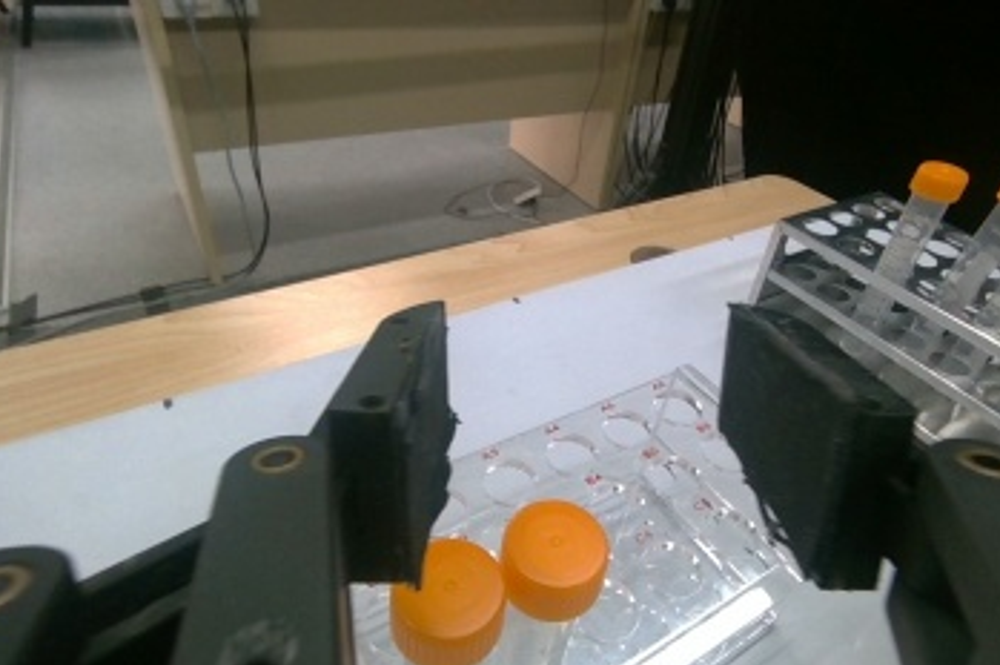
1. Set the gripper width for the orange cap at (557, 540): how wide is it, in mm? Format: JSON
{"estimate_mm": 19}
